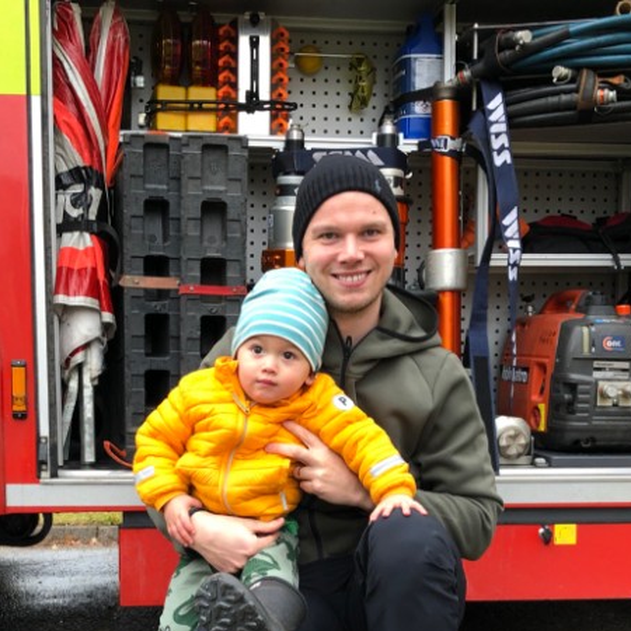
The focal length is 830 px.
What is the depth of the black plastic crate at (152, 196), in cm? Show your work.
Edges: (150, 134), (149, 275)
True size ≈ 42.0 cm
Size in the image = √((150 − 149)² + (275 − 134)²) = 141 px
Depth = focal length × true size ÷ size in the image = 830 × 42.0 ÷ 141 = 247.2 cm
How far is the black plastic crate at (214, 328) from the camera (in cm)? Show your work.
Edges: (184, 294), (184, 373)
True size ≈ 23.7 cm
Size in the image = 373 − 294 = 79 px
Depth = focal length × true size ÷ size in the image = 830 × 23.7 ÷ 79 = 249.0 cm
